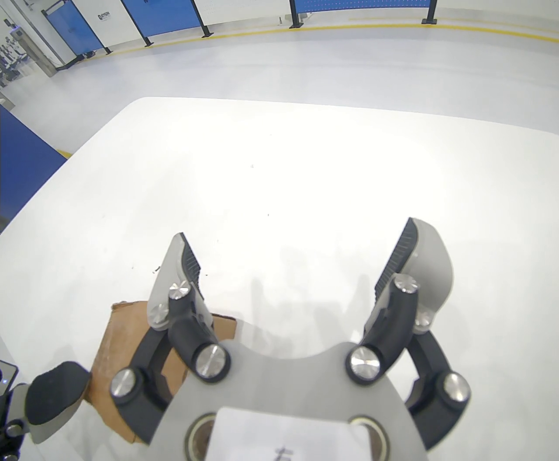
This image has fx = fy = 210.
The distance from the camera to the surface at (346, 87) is 164 cm.
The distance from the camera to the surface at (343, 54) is 192 cm.
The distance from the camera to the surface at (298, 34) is 239 cm.
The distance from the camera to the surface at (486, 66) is 148 cm.
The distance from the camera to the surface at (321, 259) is 25 cm.
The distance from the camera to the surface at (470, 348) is 18 cm.
